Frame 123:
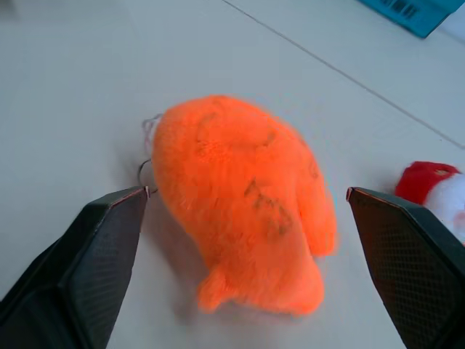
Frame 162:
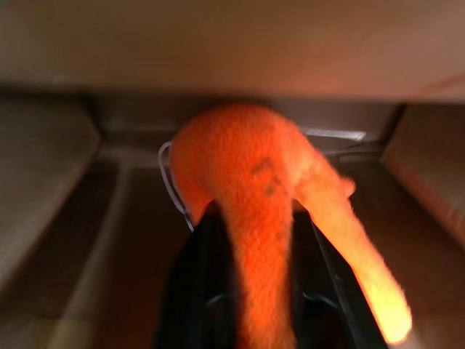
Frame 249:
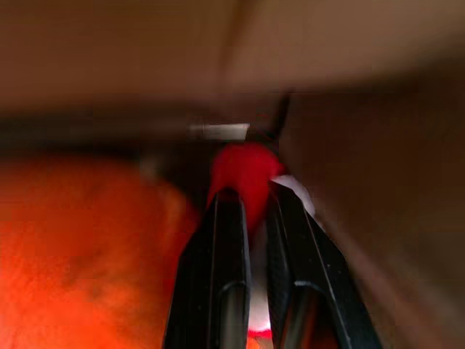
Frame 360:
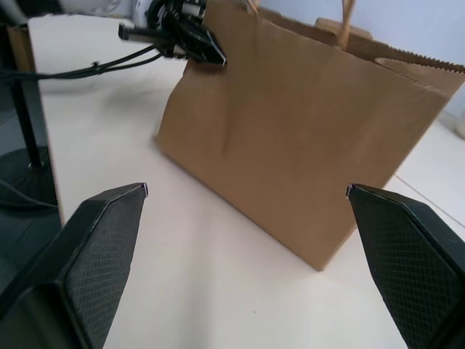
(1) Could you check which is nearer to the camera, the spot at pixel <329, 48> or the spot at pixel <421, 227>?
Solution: The spot at pixel <421, 227>
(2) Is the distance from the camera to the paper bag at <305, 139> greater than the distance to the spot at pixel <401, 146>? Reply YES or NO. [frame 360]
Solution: YES
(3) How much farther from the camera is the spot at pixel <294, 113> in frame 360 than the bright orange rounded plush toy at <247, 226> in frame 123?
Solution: 10.9cm
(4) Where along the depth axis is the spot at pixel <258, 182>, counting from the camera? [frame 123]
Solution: 11.0cm
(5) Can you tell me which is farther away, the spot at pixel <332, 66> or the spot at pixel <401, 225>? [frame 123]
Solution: The spot at pixel <332, 66>
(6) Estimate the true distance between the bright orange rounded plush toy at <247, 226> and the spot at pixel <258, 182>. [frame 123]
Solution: 1.7cm
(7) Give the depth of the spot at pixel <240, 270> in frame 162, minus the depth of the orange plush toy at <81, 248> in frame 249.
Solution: -2.3cm
